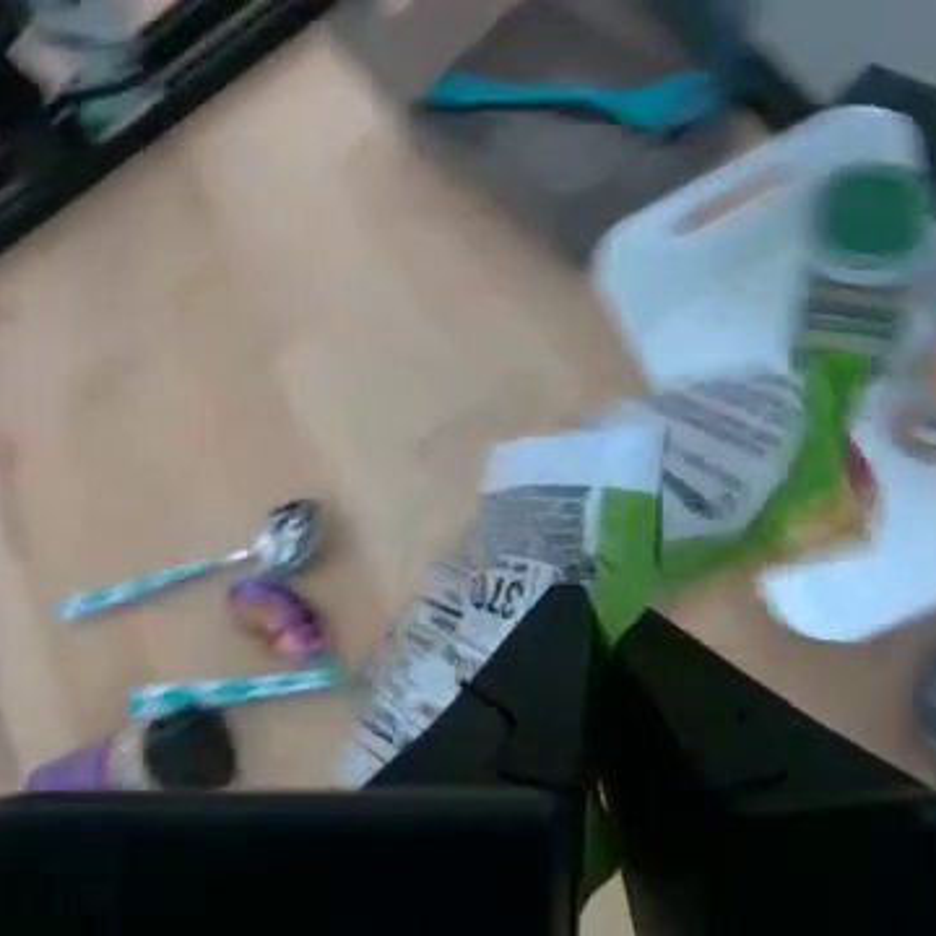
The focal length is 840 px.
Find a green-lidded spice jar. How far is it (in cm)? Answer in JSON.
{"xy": [869, 224], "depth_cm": 29.9}
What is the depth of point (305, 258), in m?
0.510
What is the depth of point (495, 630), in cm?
11.5
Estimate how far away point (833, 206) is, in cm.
30.4
